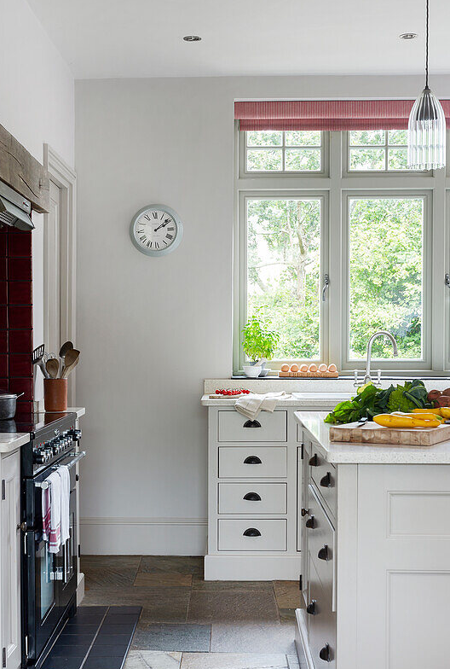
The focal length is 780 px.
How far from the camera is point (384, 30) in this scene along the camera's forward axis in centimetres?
427

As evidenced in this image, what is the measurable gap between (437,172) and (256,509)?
2462mm

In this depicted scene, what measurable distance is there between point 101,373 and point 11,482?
2264 millimetres

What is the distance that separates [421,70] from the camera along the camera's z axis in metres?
4.93

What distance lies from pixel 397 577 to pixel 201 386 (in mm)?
2836

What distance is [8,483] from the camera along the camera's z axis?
103 inches

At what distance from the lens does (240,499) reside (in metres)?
4.35

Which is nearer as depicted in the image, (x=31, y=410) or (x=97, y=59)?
(x=31, y=410)

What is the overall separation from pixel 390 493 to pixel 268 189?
3.31 m

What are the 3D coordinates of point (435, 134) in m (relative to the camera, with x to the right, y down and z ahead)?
(0.77, -0.73, 2.95)

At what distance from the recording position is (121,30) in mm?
4223

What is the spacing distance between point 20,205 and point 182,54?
69.0 inches

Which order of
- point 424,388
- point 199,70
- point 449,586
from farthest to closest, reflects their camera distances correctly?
1. point 199,70
2. point 424,388
3. point 449,586

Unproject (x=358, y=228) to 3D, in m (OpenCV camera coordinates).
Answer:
(0.87, -0.69, 5.17)

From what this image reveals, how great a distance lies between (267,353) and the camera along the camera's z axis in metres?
4.89

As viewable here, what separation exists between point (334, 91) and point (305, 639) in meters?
3.37

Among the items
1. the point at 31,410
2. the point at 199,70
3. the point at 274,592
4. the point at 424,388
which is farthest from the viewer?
the point at 199,70

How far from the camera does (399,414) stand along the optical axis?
2445mm

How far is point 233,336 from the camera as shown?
513 cm

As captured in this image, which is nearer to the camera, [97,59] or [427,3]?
[427,3]

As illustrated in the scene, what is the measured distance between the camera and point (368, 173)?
5175 mm

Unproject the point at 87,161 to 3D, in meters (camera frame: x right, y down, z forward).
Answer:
(-0.86, -1.08, 4.91)
